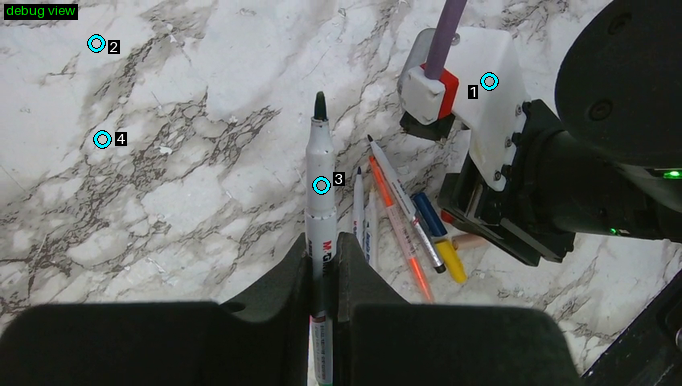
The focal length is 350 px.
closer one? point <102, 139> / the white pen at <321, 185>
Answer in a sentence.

In the comparison between point <102, 139> and the white pen at <321, 185>, the closer to the camera is the white pen at <321, 185>.

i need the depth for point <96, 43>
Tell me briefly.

From the lens, point <96, 43> is about 25.4cm away.

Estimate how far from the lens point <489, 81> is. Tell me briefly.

Measured from the camera, point <489, 81> is 15.6cm away.

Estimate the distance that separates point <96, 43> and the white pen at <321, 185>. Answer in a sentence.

Taking depth into account, point <96, 43> and the white pen at <321, 185> are 25.9cm apart.

